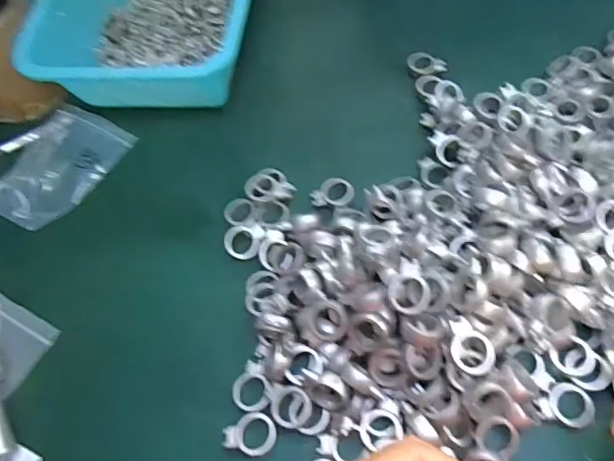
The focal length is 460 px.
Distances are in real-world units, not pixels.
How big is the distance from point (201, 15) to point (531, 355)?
0.444 meters

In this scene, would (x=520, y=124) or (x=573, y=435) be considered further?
(x=520, y=124)

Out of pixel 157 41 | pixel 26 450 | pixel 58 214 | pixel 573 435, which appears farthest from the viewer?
pixel 157 41

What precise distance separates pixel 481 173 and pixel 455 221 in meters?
0.045

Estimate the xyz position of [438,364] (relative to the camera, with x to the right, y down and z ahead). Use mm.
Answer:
(85, 86, 292)

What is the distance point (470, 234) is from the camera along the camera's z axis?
1.073ft

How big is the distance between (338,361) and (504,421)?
0.111 m

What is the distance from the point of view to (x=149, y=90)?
16.77 inches

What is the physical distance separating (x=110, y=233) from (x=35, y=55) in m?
0.163

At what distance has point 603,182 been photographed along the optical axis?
0.327m

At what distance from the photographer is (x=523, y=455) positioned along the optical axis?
28.4 cm

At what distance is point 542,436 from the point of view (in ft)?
0.939

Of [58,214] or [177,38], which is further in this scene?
[177,38]

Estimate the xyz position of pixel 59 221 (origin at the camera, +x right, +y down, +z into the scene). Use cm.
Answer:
(-21.3, -0.7, 42.2)

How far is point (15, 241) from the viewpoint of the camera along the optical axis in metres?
0.412

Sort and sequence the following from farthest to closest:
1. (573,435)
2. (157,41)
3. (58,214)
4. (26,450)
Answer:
(157,41)
(58,214)
(26,450)
(573,435)

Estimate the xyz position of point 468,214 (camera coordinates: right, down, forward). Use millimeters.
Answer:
(119, -12, 333)

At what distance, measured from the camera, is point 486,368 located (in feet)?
0.900

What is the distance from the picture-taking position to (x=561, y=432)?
28.6 centimetres

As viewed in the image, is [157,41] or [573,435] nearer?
[573,435]

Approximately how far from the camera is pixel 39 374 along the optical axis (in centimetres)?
36.5

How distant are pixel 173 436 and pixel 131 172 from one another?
231mm

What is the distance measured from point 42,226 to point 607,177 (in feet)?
1.499
